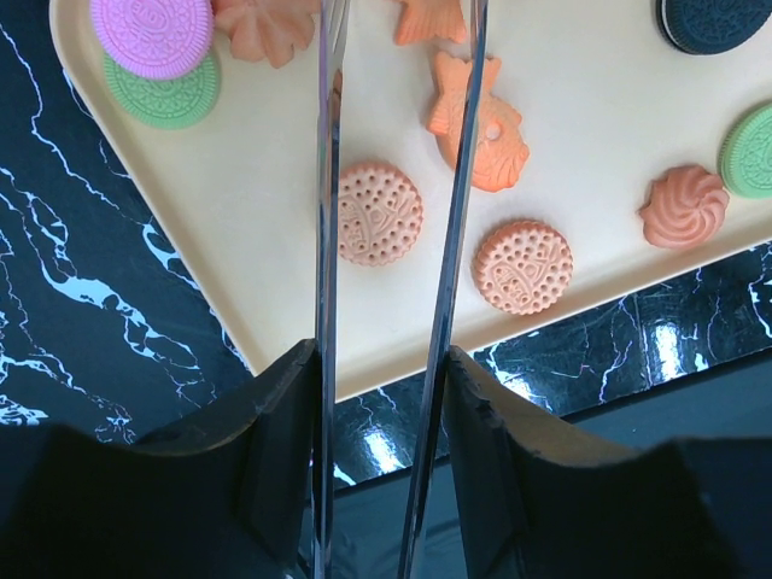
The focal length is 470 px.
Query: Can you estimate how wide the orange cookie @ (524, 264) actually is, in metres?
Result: 0.049 metres.
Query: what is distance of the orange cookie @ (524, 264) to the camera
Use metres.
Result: 0.230 metres.
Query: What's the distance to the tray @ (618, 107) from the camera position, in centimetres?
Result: 21.3 centimetres.
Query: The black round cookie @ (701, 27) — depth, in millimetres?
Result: 191 millimetres.
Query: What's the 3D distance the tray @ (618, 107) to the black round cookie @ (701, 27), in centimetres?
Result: 4.0 centimetres.
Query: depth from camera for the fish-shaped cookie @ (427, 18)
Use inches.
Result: 7.5 inches.
